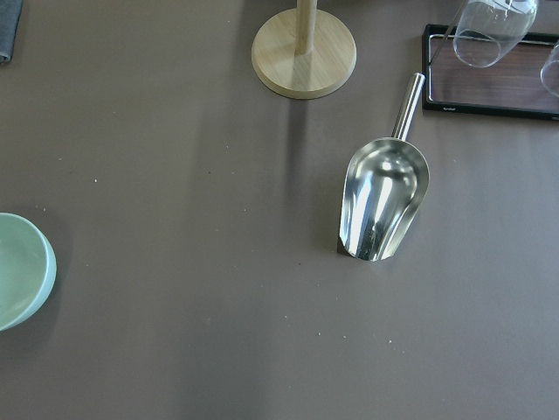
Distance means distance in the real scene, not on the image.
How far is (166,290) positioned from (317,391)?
0.211m

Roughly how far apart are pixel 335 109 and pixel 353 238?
0.617ft

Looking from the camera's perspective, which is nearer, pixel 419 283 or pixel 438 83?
pixel 419 283

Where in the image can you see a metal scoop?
(385, 198)

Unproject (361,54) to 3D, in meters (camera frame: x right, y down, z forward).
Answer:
(0.117, -0.224, 0.588)

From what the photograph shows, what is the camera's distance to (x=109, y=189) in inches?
20.91

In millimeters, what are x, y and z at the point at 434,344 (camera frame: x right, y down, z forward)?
(176, 155, 462)

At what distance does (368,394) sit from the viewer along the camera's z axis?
1.468 ft

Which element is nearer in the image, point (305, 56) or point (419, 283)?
point (419, 283)

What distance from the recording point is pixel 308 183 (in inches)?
20.77

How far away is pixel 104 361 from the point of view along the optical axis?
1.524ft

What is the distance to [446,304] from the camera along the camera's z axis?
18.72 inches

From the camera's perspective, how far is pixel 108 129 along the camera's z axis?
0.559m

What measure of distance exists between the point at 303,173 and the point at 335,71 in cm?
15.8

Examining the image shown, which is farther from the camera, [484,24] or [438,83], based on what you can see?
[438,83]

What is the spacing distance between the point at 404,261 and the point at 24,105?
564 mm

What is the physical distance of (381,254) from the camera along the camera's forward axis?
483 mm

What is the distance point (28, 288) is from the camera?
486mm
